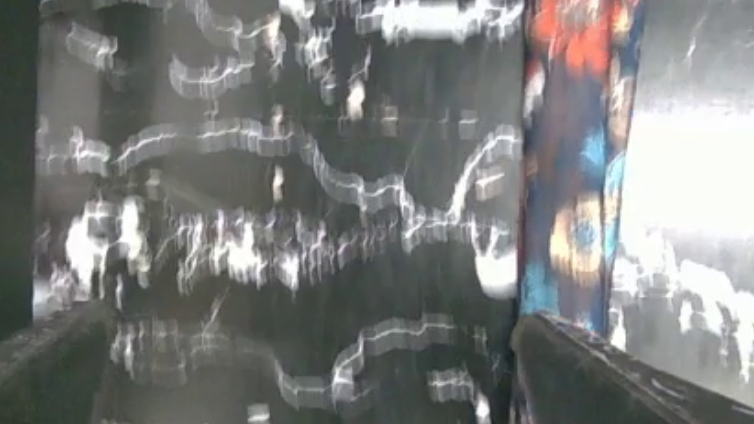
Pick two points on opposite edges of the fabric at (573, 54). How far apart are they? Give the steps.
Actual span ~ 3.9 cm
Endpoints: (529, 50), (637, 61)
Span in the image = sqrt((637 - 529)**2 + (61 - 50)**2) = 109 px
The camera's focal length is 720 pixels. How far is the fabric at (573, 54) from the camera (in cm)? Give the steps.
Depth = focal length * actual span / span in the image = 720 * 3.9 / 109 = 25.8 cm
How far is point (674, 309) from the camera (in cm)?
26.2
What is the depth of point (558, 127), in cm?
27.2
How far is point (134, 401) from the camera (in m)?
0.327
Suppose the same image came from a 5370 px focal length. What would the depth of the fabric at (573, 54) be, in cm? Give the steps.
Depth = focal length * actual span / span in the image = 5370 * 3.9 / 109 = 192.1 cm
